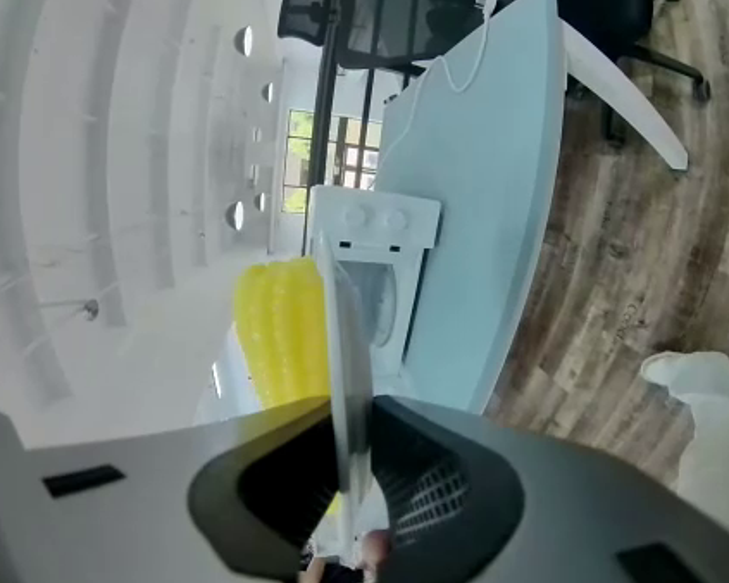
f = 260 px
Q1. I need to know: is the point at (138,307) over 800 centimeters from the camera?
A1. no

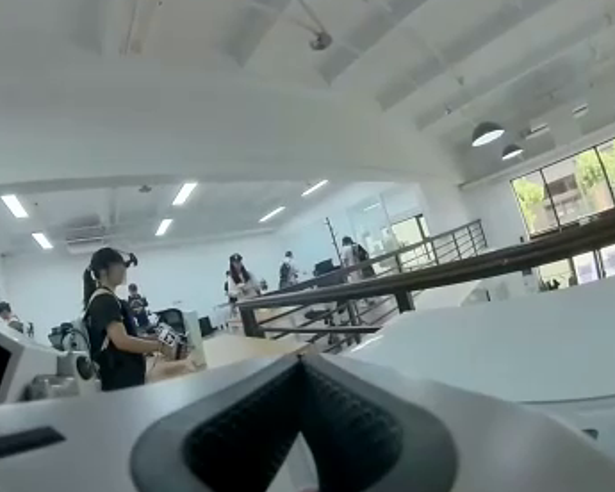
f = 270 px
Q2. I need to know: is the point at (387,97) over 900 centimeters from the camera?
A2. no

